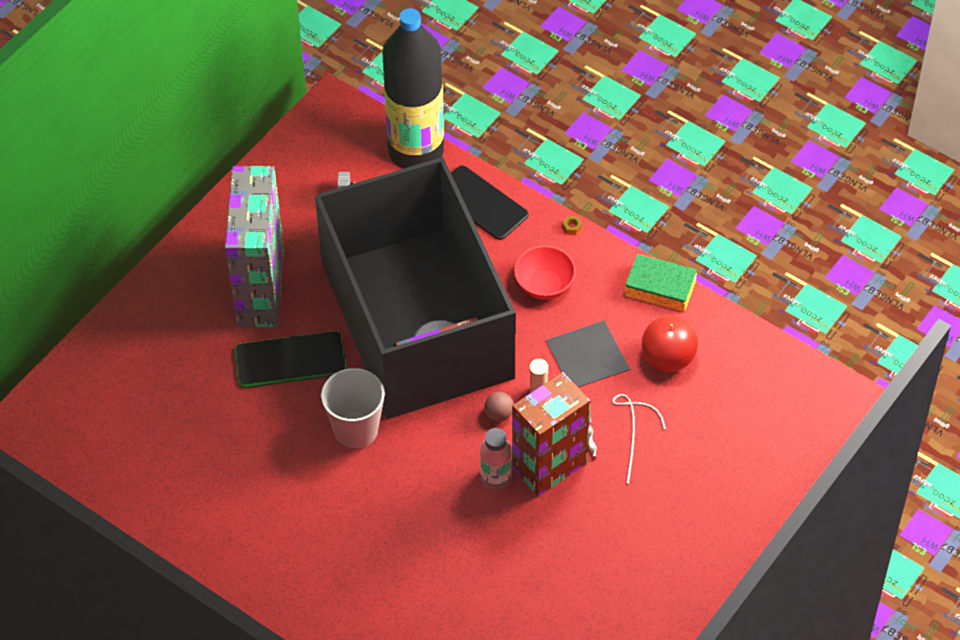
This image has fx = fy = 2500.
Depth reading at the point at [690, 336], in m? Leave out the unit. 3.63
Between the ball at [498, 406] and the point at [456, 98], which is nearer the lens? ball at [498, 406]
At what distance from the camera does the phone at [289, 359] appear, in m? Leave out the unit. 3.69
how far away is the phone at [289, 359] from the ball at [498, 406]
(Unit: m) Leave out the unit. 0.33
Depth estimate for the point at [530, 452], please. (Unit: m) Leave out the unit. 3.49
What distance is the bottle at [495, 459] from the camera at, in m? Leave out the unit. 3.50
